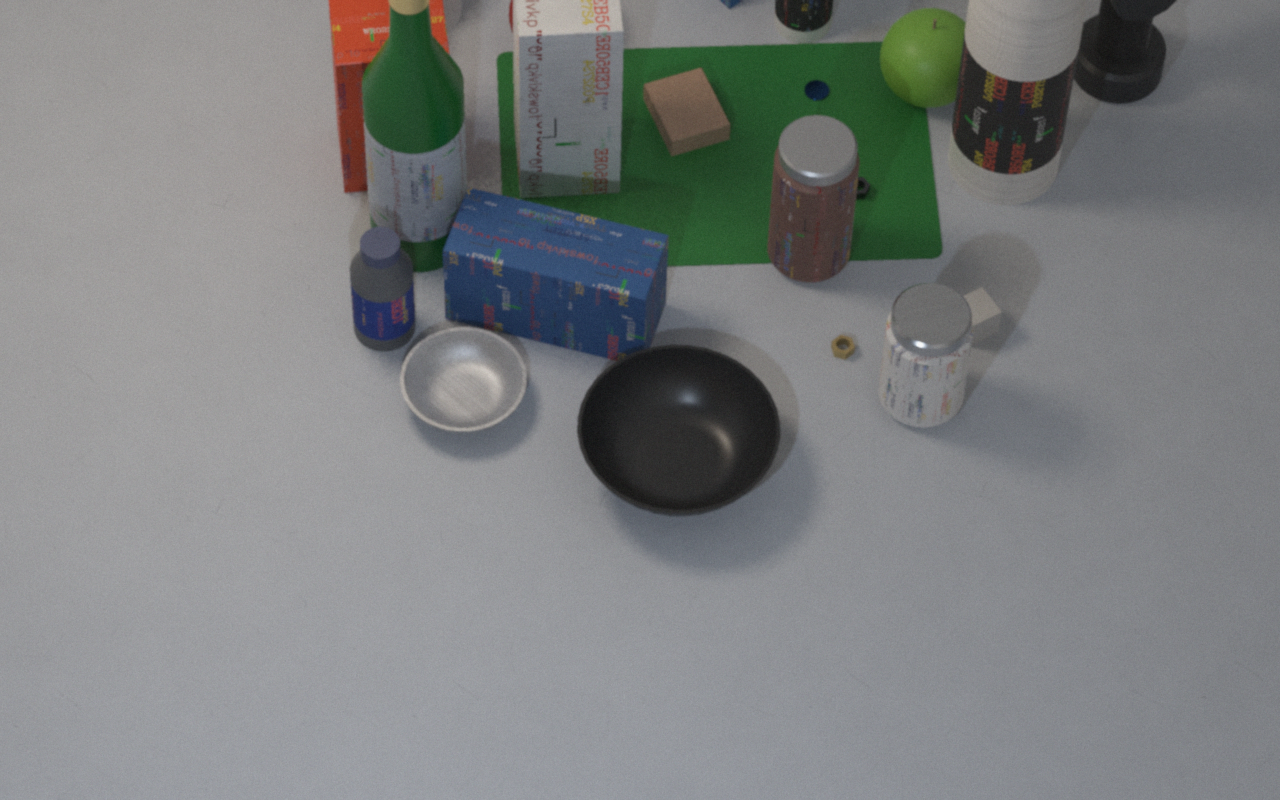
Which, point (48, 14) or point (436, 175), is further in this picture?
point (48, 14)

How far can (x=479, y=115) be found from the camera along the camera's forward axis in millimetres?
3173

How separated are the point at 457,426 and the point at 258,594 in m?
0.205

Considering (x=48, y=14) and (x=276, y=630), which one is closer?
(x=276, y=630)

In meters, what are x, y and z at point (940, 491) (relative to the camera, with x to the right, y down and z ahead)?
(0.226, 0.069, 2.979)

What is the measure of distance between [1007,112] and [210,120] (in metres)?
0.637

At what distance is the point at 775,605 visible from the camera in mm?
2920

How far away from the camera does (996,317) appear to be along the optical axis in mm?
3042

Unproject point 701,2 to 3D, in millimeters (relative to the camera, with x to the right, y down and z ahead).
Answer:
(50, -325, 3244)

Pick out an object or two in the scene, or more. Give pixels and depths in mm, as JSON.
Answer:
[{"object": "jar", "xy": [813, 199], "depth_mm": 2990}]

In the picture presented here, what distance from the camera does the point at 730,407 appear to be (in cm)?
299.8

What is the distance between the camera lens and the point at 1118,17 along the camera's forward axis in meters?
3.127

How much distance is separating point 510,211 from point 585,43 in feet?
0.463

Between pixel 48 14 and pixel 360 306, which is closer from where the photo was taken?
pixel 360 306

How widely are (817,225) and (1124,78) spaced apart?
0.317 meters

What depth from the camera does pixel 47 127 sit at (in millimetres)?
3158

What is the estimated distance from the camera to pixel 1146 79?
10.402ft

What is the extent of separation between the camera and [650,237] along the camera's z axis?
299.6 cm
